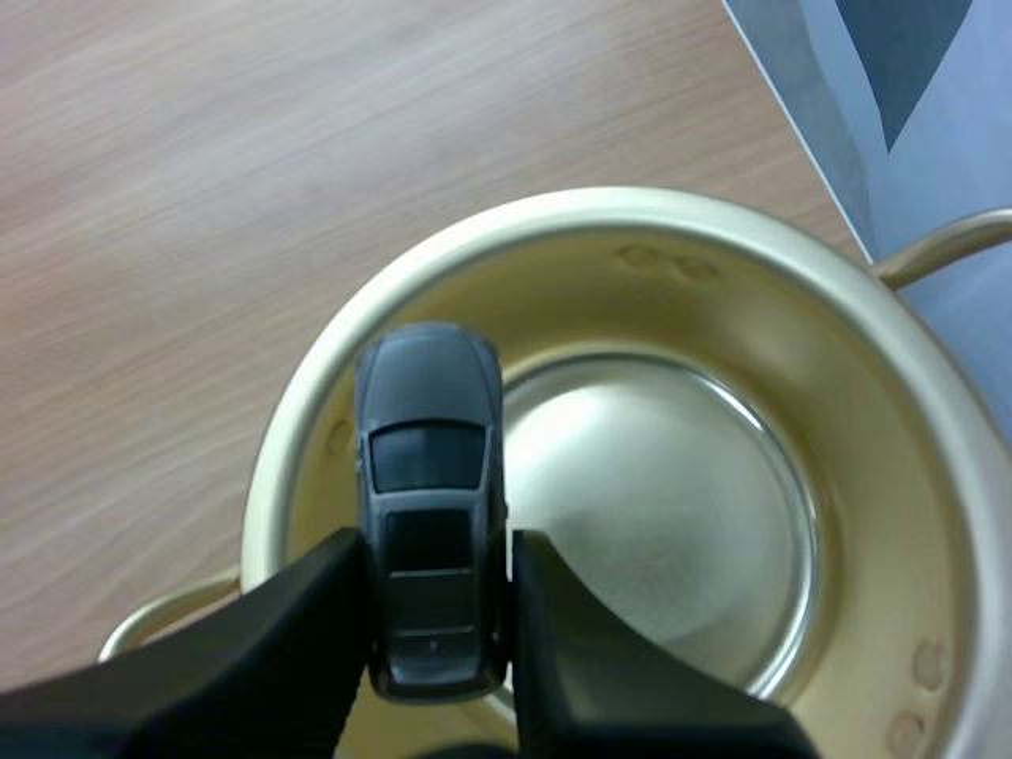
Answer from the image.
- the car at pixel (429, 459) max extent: 7 cm
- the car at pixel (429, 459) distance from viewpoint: 10 cm
